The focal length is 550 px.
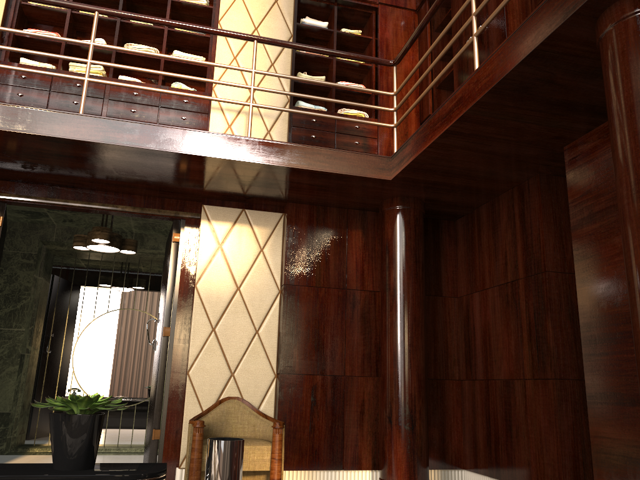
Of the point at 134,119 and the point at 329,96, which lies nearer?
the point at 134,119

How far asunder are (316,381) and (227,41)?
2682 mm

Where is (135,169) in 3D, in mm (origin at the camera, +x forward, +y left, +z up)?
(3511, 1166, 449)

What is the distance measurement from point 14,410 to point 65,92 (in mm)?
2798

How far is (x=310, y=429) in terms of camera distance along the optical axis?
145 inches

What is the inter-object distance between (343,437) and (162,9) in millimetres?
3649

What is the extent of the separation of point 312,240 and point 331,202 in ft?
1.02

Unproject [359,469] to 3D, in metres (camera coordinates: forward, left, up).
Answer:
(3.71, -0.26, -1.54)

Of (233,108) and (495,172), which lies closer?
(495,172)

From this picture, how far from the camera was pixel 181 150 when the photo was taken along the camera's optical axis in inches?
128

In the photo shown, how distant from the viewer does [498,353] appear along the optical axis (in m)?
3.62

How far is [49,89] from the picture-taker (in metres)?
3.95

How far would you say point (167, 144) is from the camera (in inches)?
128

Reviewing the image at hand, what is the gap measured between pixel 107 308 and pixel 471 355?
3.51 metres

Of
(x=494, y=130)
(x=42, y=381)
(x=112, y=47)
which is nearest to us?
(x=494, y=130)

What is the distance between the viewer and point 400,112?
465 cm

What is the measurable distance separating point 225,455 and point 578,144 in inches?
83.5

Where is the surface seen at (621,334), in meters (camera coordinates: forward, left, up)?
(2.24, -1.22, -0.38)

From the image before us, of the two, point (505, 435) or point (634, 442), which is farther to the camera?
point (505, 435)

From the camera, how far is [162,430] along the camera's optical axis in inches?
145

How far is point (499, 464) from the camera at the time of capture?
137 inches

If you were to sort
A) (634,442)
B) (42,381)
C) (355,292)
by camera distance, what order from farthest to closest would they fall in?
(42,381) → (355,292) → (634,442)

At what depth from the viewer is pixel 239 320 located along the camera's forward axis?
12.6ft
